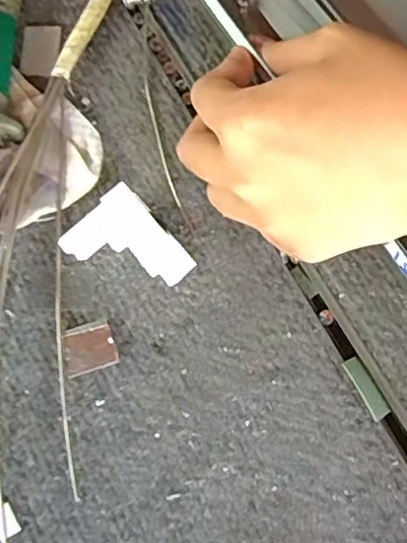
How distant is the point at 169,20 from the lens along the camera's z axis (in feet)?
0.998

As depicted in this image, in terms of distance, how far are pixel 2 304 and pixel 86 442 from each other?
0.232 ft

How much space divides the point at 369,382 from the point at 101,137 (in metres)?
0.163

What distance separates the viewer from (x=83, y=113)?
29.3cm

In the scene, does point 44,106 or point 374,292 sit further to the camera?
point 44,106

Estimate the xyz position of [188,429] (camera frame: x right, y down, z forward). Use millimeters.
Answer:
(-5, 65, 256)

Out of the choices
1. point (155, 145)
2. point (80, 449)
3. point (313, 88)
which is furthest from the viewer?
point (155, 145)

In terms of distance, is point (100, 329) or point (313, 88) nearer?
point (313, 88)

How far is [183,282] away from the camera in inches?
10.65

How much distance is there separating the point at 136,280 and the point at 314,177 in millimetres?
99

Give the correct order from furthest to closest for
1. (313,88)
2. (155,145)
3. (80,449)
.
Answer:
1. (155,145)
2. (80,449)
3. (313,88)

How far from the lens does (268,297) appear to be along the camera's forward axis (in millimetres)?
264

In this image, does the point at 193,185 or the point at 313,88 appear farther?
the point at 193,185

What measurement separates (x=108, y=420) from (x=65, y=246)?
7.4cm

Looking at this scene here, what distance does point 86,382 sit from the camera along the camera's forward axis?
0.871 feet

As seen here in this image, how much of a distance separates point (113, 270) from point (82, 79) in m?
0.096

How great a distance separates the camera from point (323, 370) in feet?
0.837

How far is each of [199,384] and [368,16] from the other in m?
0.175

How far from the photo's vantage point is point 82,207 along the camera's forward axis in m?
0.286

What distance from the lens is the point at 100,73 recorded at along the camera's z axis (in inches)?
11.77

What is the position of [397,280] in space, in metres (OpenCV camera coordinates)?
(0.085, 0.004, 0.261)

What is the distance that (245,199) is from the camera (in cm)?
22.8

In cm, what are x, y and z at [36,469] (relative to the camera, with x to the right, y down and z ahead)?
(-6.7, 8.0, 26.0)
